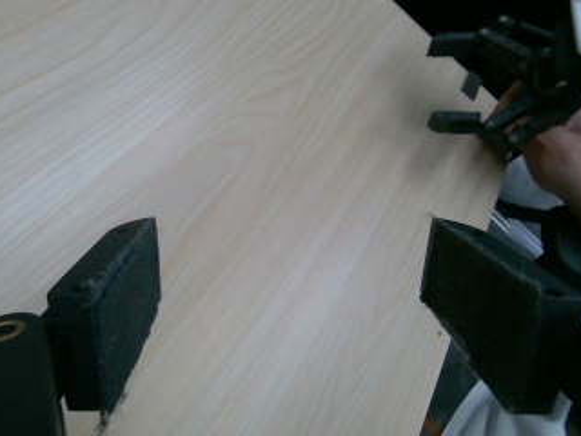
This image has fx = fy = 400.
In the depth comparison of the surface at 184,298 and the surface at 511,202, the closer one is the surface at 184,298.
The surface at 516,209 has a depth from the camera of 149.8 centimetres.
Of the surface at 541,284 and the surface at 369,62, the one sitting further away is the surface at 369,62.
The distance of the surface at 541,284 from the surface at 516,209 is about 162.3 centimetres.
